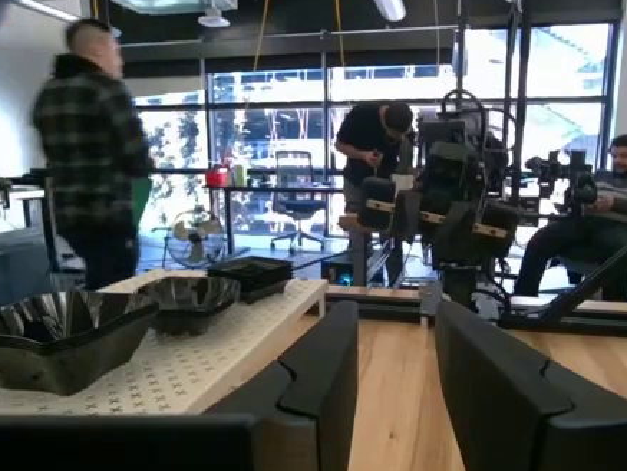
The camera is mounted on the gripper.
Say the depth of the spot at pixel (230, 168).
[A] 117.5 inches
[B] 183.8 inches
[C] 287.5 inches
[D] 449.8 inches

[B] 183.8 inches

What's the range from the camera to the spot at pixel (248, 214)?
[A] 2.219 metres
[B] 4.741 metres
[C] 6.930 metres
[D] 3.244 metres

[B] 4.741 metres

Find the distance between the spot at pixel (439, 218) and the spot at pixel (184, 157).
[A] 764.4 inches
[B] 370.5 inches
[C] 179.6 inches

[C] 179.6 inches

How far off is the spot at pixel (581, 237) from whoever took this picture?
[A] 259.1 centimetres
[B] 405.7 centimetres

[A] 259.1 centimetres

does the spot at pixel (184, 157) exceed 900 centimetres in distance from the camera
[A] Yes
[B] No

[B] No

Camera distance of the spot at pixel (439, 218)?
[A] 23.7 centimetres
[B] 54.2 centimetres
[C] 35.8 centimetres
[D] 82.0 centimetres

[B] 54.2 centimetres

